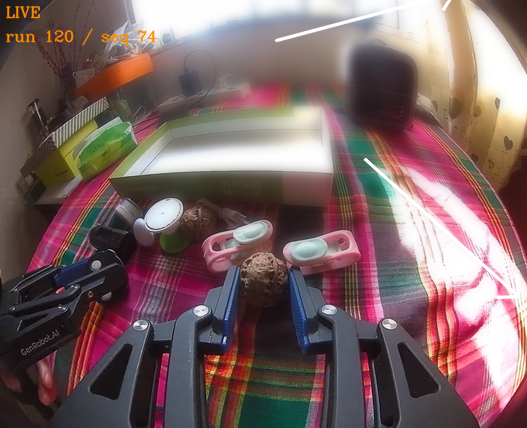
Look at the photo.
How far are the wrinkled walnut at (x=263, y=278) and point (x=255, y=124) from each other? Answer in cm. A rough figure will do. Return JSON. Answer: {"result_cm": 22}
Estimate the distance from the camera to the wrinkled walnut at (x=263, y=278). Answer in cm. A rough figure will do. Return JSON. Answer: {"result_cm": 10}
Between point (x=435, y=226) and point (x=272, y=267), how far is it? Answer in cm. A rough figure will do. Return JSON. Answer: {"result_cm": 15}
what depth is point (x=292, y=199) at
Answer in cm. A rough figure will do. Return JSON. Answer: {"result_cm": 16}
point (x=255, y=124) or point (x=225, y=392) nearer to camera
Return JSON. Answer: {"result": "point (x=225, y=392)"}
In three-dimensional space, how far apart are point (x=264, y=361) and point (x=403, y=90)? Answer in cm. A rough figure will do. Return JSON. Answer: {"result_cm": 34}
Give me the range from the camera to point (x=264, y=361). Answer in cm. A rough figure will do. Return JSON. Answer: {"result_cm": 10}
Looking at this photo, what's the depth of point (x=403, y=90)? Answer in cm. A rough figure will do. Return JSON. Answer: {"result_cm": 19}
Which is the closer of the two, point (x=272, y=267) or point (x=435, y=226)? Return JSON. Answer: {"result": "point (x=272, y=267)"}
